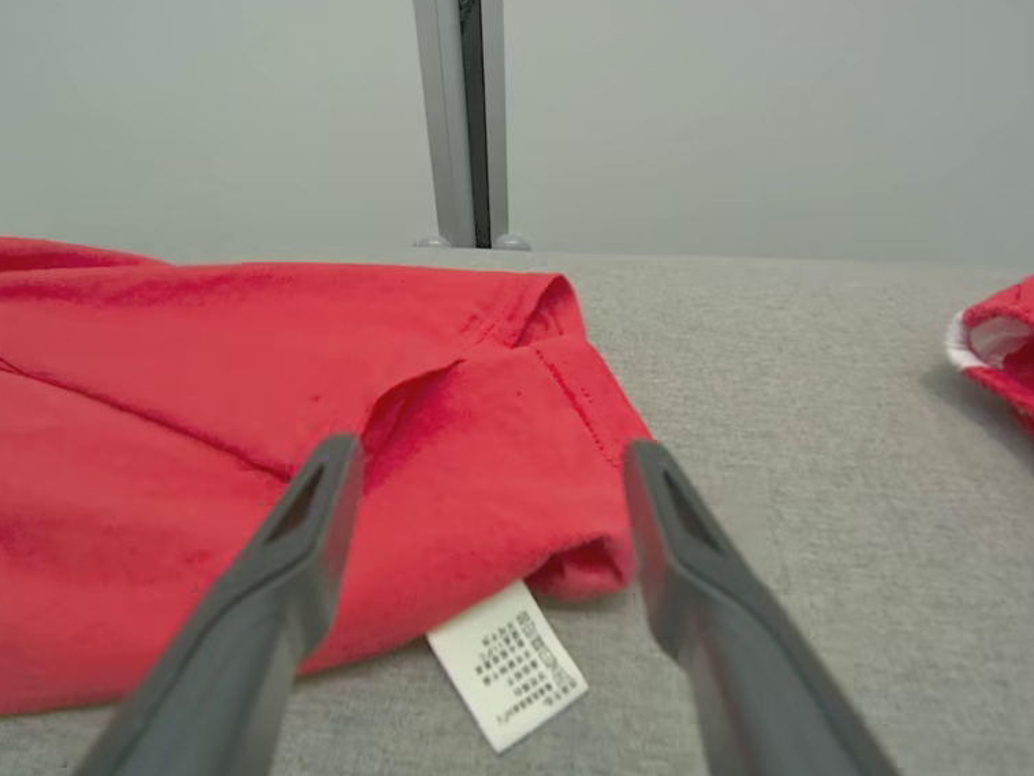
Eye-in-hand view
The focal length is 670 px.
Question: Does the photo show a white care label? Yes or no?
Answer: yes

Question: Point to a red cloth.
Answer: (175,402)

